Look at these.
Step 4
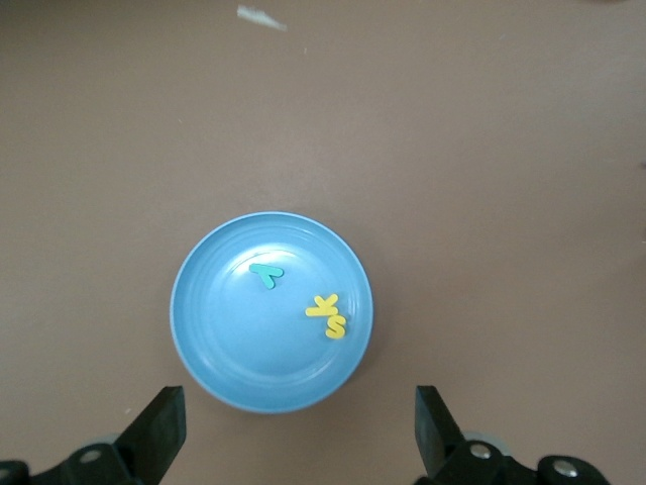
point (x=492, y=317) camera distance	42.0 cm
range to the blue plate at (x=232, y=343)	39.8 cm
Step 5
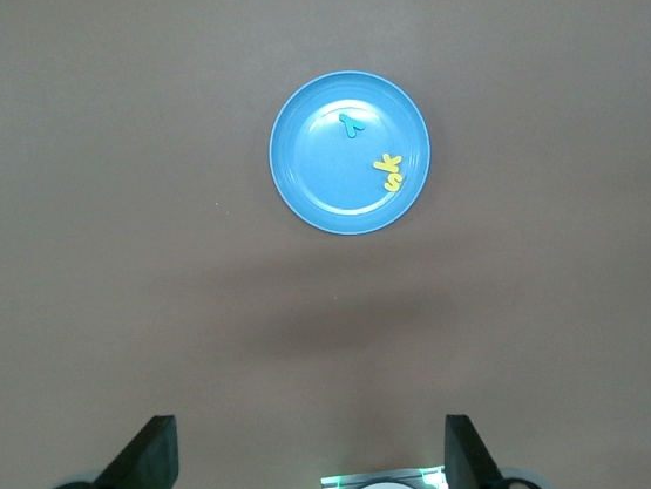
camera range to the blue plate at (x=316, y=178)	58.4 cm
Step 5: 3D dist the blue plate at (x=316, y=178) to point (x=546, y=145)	30.0 cm
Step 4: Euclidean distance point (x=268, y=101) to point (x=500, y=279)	31.1 cm
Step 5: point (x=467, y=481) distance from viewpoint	11.8 cm
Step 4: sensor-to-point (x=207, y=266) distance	39.4 cm
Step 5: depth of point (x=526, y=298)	62.3 cm
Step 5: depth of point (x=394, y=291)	62.3 cm
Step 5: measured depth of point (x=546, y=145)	57.7 cm
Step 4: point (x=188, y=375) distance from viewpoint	40.2 cm
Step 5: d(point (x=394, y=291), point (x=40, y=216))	48.1 cm
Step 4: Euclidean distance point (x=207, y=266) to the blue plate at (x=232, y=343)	8.2 cm
